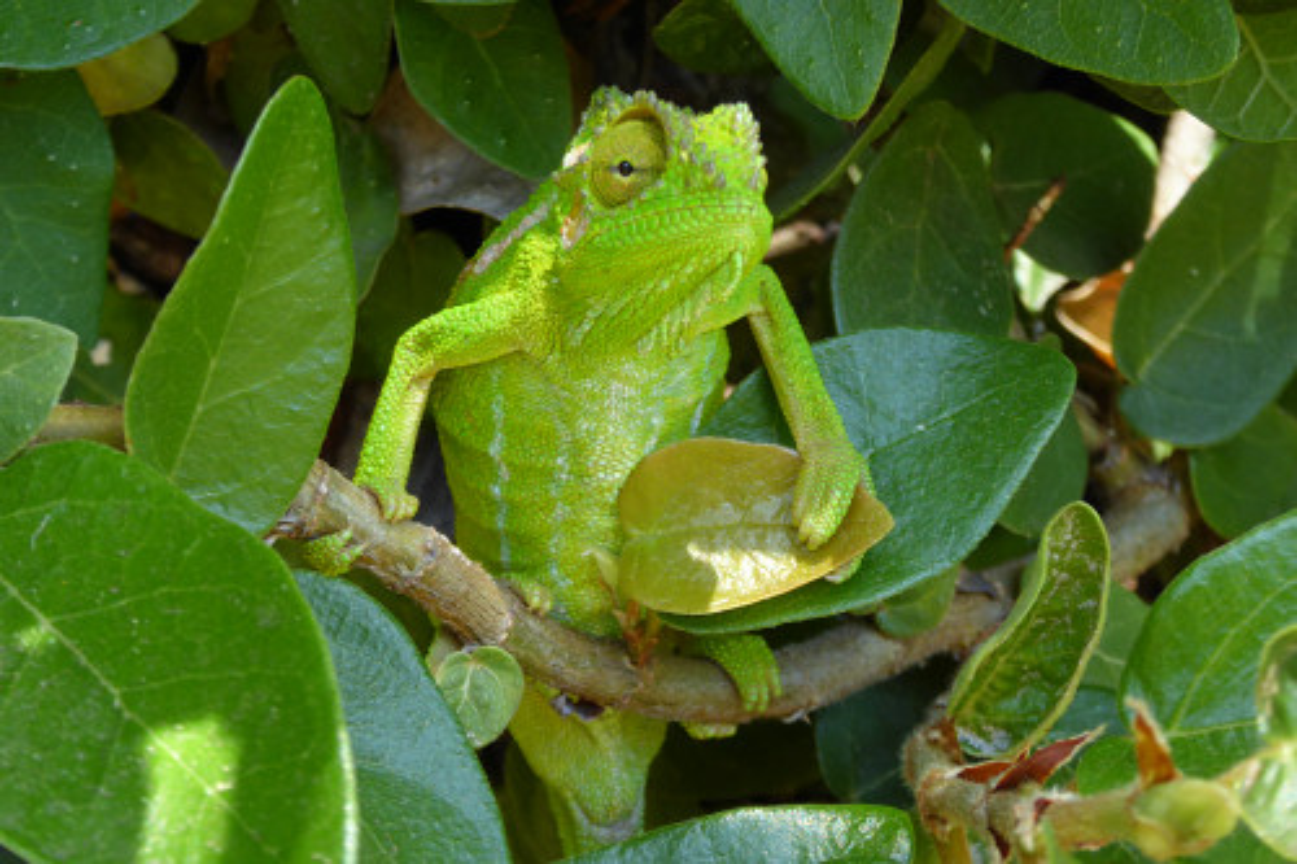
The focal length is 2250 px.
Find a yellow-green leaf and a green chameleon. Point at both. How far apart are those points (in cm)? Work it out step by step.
Yellow-green leaf: pixel (727, 528), depth ~ 25.8 cm
Green chameleon: pixel (605, 395), depth ~ 28.2 cm
Offset across the image ~ 2.1 cm
Depth offset = 28.2 - 25.8 = 2.4 cm
Straight-line distance = sqrt(offset across the image**2 + depth offset**2) = sqrt(2.1**2 + 2.4**2) = 3.2 cm
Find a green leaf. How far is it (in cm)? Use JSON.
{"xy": [255, 328], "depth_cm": 22.4}
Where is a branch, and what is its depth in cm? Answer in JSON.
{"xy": [608, 660], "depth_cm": 27.8}
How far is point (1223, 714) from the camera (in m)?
0.241
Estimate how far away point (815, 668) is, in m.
0.297
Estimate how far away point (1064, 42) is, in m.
0.265
